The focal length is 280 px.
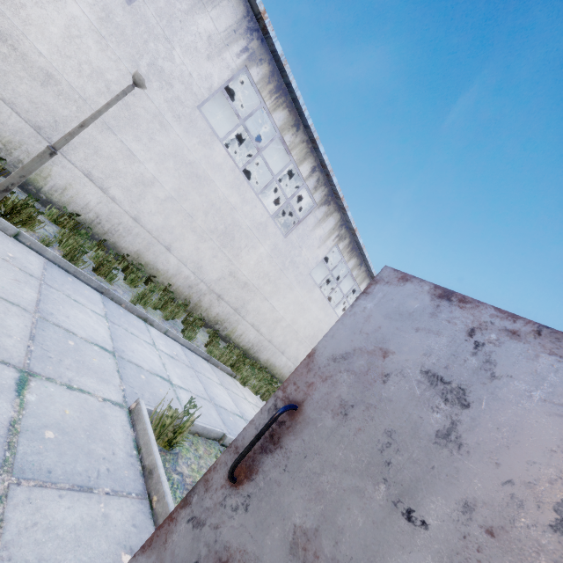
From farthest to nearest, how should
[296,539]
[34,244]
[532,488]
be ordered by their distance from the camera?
[34,244], [296,539], [532,488]

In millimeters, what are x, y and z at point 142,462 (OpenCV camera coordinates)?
(-1190, 1553, 2418)

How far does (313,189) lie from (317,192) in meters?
0.24

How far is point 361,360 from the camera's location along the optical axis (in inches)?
52.0

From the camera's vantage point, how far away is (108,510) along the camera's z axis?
72.9 inches

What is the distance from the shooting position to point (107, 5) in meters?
6.52

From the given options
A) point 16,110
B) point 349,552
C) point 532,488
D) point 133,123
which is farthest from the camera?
point 133,123

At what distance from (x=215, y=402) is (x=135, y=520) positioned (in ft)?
10.5

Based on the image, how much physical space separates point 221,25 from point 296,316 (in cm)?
1111

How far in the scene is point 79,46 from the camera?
6500 mm

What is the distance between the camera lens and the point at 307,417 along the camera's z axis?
1282mm

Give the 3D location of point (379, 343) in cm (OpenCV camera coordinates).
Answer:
(46, 29, 133)

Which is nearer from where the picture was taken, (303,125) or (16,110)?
(16,110)

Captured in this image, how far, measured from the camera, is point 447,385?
1093 millimetres

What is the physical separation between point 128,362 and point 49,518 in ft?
7.77

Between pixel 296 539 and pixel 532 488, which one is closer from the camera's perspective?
pixel 532 488

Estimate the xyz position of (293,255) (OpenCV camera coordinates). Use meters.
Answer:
(0.53, -1.15, 12.49)

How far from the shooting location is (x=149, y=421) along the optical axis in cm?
275

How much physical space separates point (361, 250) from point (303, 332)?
206 inches

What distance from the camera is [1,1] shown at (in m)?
5.66

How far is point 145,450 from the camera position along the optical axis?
2480 millimetres

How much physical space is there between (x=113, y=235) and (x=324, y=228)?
27.6ft

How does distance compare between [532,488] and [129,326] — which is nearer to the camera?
[532,488]
